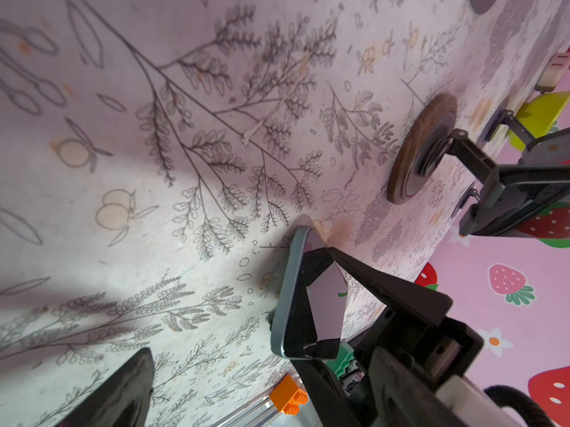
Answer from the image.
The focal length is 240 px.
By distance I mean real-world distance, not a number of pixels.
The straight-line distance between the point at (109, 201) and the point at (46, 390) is 75 mm.
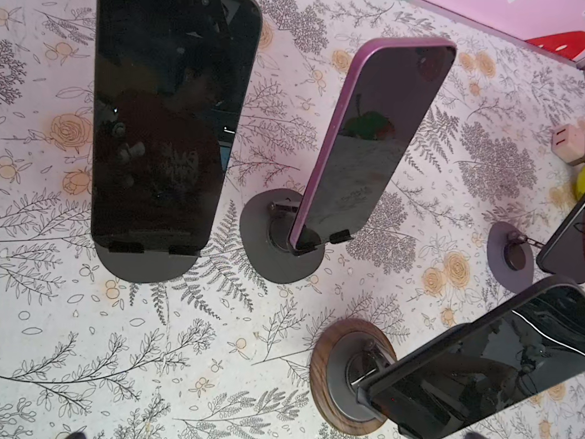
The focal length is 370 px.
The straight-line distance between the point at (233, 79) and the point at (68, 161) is 171 mm.
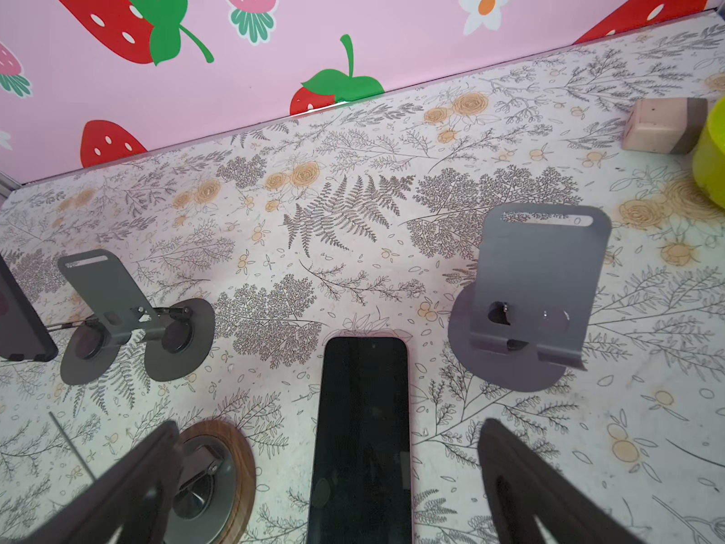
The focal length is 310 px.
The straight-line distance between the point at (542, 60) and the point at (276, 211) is 369 mm.
